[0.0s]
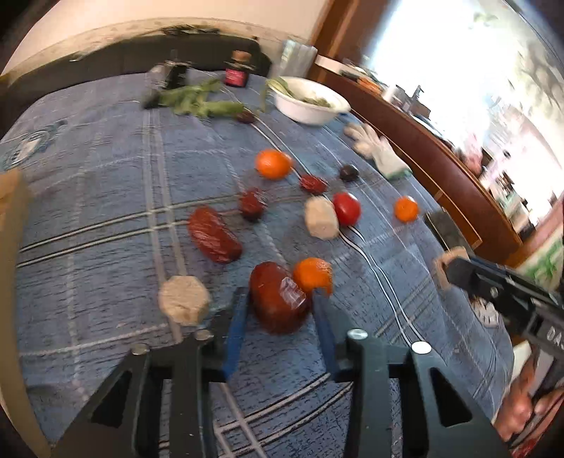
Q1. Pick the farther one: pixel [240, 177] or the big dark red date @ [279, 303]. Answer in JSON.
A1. {"value": "pixel [240, 177]"}

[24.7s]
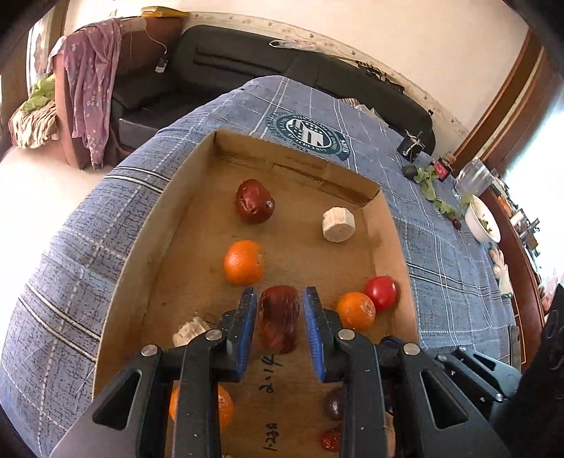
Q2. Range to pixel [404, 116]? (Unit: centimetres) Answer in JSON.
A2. {"value_cm": 102.9}

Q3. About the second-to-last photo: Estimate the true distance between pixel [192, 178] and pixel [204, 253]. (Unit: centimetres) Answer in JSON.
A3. {"value_cm": 8.0}

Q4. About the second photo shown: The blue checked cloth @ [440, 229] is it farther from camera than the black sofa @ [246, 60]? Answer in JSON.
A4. {"value": false}

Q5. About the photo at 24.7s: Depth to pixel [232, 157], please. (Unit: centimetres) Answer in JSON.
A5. {"value_cm": 21.6}

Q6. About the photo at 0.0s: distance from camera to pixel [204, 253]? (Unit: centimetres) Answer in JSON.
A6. {"value_cm": 14.0}

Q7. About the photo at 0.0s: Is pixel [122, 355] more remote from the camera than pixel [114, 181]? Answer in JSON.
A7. {"value": false}

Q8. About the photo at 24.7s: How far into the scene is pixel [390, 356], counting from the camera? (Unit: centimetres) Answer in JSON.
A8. {"value_cm": 6.6}

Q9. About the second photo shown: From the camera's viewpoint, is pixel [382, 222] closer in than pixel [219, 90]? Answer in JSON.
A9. {"value": true}

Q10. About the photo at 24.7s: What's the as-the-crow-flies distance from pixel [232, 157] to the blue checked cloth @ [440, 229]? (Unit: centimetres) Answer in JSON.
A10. {"value_cm": 36.6}

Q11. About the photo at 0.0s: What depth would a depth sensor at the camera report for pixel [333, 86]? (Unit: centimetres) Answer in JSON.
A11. {"value_cm": 84.4}

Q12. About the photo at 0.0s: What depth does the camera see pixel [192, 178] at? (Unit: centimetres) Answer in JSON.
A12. {"value_cm": 17.9}

